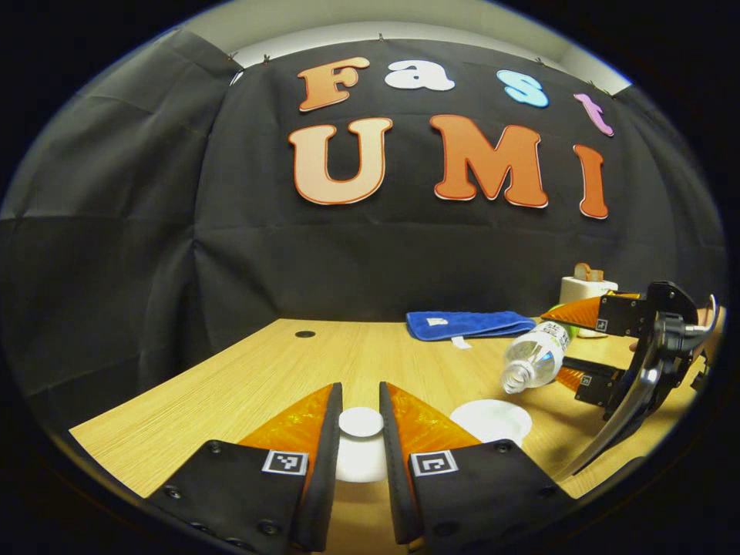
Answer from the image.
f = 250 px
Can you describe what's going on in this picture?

A gripper with orange and black fingers is holding a small white object over a light wooden table. On the right, a second gripper holds a clear bottle on its side, and a folded blue cloth lies towards the back. Large colorful letters hang on a black curtain behind the table.

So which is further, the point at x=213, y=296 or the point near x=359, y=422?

The point at x=213, y=296.

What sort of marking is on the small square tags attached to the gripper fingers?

Black-and-white blocky marker patterns

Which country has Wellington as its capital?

New Zealand

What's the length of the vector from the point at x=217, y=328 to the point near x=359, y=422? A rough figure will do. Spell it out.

Thirty-one inches.

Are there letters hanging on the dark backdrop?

Yes, there are large letters on it.

